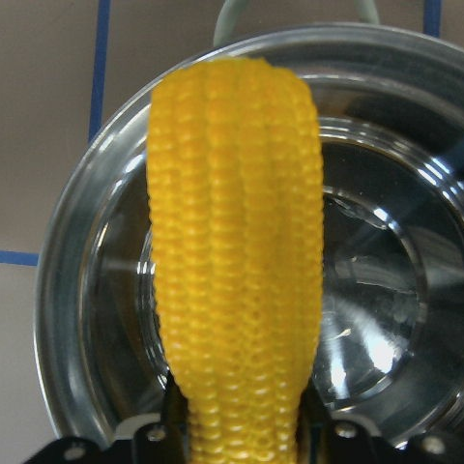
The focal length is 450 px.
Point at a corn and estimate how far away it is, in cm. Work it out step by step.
Position in the image: (234, 155)
Opposite edges: (154, 261), (320, 261)
Apparent size = 320 - 154 = 166 px
Actual size: about 4.3 cm
Depth = focal length * actual size / apparent size = 450 * 4.3 / 166 = 11.7 cm
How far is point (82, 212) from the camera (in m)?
0.215
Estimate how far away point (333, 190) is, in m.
0.271
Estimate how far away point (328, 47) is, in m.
0.186
